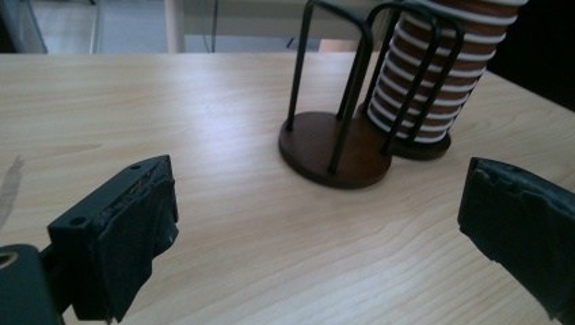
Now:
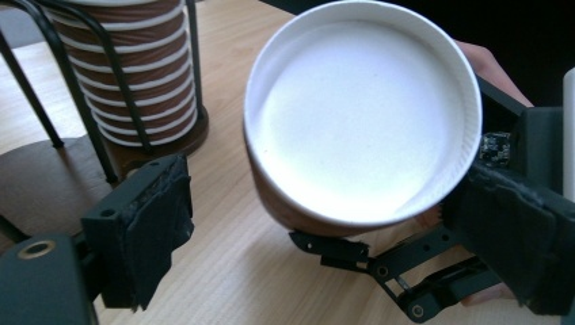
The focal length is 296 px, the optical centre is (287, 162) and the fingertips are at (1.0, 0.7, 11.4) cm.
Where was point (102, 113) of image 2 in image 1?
[381, 93]
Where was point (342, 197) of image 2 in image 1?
out of view
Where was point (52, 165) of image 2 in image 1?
[327, 129]
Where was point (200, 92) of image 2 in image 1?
[457, 115]
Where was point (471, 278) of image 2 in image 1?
out of view
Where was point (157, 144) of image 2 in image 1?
[402, 137]
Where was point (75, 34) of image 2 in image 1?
[410, 28]
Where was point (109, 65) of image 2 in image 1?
[421, 60]
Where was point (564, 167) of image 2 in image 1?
out of view
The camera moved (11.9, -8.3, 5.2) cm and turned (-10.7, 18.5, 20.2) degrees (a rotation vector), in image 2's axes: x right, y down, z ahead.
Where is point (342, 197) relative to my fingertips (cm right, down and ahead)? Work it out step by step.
In image 1: out of view, so can't triangulate
Depth by eye ≈ 10.2 cm
Right of the camera = (x − centre x) × depth / focal length = (342 − 287) × 10.2 / 296 = 1.9 cm
Down from the camera = (y − centre y) × depth / focal length = (197 − 162) × 10.2 / 296 = 1.2 cm
From the fingertips = (right, down, depth) − fingertips = (1.9, 1.2, 10.2) − (1.0, 0.7, 11.4) = (0.9, 0.5, -1.2) cm
Between the fingers? yes
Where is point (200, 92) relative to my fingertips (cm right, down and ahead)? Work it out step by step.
In image 1: (457, 115)
Lens distortion: small
Without the rotation = (457, 115) rotated by (10.7, -18.5, -20.2) degrees = (321, 27)
Disparity in x = 321 − 200 = 121 px
Pixels from centre = 321 − 287 = 34 px
Depth = (focal length × move right − pixels from centre × move ahead) / disparity = (296 × 11.9 − 34 × 5.2) / 121 = (3522.4 − 176.8) / 121 = 3345.6 / 121 = 27.6 cm
Right of the camera = (x − centre x) × depth / focal length = (200 − 287) × 27.6 / 296 = -8.1 cm
Down from the camera = (y − centre y) × depth / focal length = (92 − 162) × 27.6 / 296 = -6.5 cm
From the fingertips = (right, down, depth) − fingertips = (-8.1, -6.5, 27.6) − (1.0, 0.7, 11.4) = (-9.1, -7.2, 16.2) cm
Between the fingers? no
